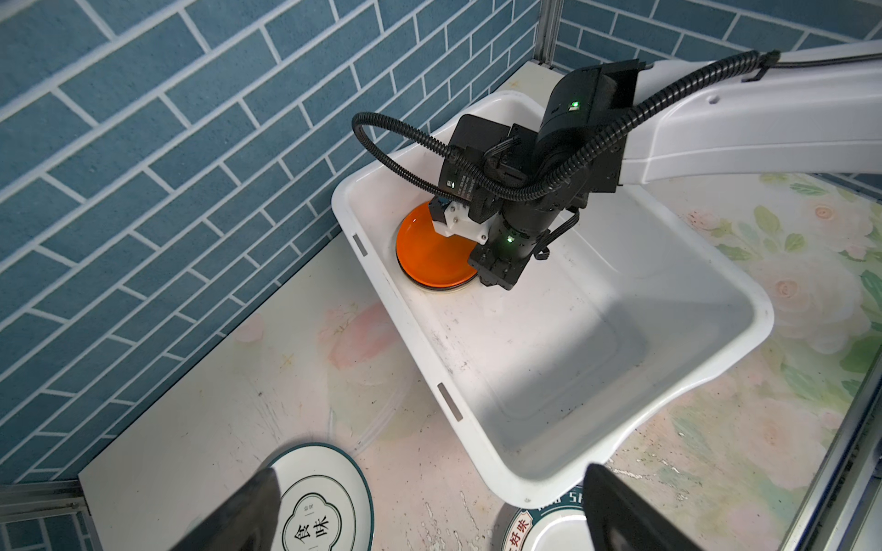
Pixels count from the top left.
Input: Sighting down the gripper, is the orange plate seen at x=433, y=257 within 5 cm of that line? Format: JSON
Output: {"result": false}
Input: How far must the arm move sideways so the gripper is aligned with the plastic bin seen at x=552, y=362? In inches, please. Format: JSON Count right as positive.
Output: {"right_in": 7.0}
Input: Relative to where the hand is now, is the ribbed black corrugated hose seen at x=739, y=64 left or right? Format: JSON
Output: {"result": "right"}
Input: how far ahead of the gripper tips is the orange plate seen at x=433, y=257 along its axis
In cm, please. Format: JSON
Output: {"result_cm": 41.5}
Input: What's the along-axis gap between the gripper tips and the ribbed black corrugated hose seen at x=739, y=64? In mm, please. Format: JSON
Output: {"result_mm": 154}
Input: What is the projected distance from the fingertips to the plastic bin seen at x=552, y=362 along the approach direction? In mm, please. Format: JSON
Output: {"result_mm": 289}
